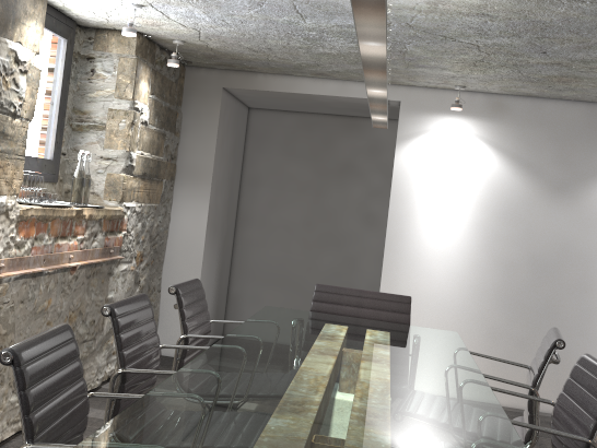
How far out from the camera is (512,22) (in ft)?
14.7

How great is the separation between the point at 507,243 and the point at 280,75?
198 cm

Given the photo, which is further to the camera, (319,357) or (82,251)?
(82,251)

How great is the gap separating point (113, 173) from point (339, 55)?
1553 millimetres

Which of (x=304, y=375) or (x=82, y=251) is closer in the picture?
(x=304, y=375)

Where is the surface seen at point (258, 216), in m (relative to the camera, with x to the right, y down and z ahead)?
(-0.35, -0.06, 8.45)

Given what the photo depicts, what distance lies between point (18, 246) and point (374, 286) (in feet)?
15.2

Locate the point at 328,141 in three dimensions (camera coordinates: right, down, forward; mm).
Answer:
(255, -712, 8380)

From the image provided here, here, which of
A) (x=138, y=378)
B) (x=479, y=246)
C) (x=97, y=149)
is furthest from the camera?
(x=479, y=246)

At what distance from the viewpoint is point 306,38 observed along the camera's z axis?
544 cm

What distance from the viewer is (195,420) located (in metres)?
2.18

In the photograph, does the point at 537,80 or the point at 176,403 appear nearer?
the point at 176,403

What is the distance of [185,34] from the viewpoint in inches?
224

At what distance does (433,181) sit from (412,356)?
3.43 metres

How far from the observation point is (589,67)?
5.46 metres

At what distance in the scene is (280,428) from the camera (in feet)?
7.27

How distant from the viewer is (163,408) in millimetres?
2259

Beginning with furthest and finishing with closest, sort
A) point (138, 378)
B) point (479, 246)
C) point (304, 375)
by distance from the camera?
point (479, 246), point (138, 378), point (304, 375)

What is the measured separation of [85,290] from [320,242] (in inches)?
135

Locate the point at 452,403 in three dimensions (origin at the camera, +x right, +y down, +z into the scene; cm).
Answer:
(43, 50, 281)

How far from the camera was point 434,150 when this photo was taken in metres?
6.95

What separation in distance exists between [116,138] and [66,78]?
19.0 inches

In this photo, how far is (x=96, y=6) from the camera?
5.05m
